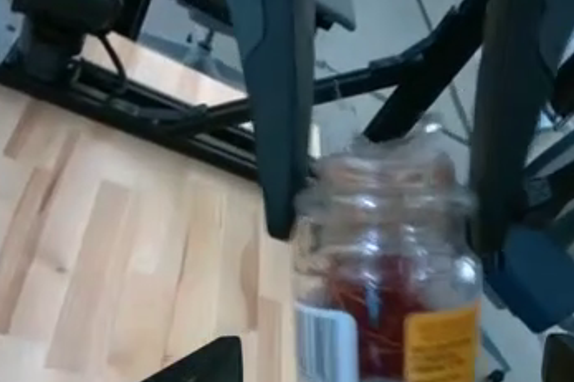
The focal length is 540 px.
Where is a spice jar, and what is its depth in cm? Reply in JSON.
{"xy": [387, 268], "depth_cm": 10.3}
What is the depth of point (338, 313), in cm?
10.6
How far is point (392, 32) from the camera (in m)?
3.605
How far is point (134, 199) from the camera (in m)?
0.553
